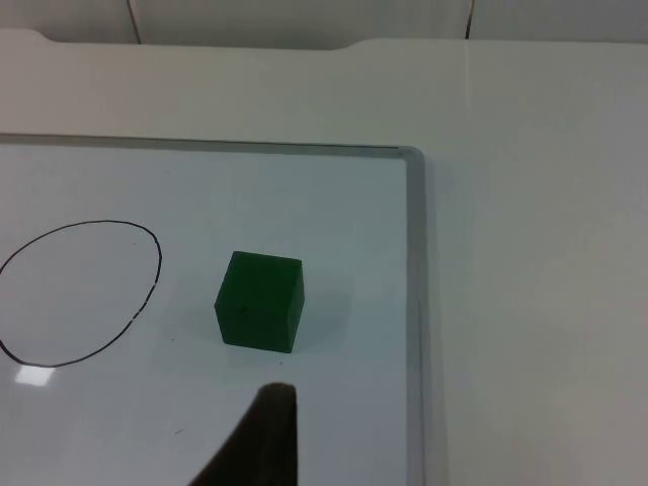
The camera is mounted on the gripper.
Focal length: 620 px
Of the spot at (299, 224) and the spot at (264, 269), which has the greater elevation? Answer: the spot at (264, 269)
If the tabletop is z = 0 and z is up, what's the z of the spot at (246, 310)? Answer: 2.0 in
